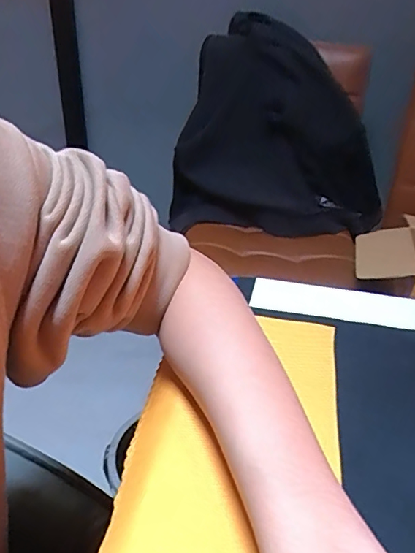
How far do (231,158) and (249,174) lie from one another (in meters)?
0.068

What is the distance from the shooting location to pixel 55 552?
16.95 inches

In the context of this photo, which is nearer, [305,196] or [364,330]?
[364,330]

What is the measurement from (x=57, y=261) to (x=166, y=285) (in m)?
0.082

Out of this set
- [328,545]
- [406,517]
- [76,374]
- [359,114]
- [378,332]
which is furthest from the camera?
[76,374]

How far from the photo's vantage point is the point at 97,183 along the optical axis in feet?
0.878

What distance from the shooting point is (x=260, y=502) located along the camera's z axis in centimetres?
19.5

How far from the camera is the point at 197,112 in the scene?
4.340 ft

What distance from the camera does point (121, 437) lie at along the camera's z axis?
0.893 metres

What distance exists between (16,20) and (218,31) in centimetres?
71.2

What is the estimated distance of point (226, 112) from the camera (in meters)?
1.265

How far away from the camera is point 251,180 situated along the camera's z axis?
1263mm

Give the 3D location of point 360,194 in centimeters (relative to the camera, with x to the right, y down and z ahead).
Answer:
(39.2, -20.9, 126.2)

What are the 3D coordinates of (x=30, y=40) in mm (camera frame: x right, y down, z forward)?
(-557, -741, 1577)

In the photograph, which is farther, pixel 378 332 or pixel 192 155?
pixel 192 155

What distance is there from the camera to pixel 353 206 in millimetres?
1274

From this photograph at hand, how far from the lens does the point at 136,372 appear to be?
1388mm

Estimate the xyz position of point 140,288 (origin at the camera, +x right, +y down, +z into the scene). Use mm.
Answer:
(-40, 7, 292)

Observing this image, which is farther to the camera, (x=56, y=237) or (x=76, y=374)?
(x=76, y=374)

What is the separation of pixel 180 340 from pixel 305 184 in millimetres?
1049

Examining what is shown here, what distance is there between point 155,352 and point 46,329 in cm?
114.8

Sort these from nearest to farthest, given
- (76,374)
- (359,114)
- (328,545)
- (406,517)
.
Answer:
(328,545) < (406,517) < (359,114) < (76,374)

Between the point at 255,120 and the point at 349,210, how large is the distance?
334 millimetres
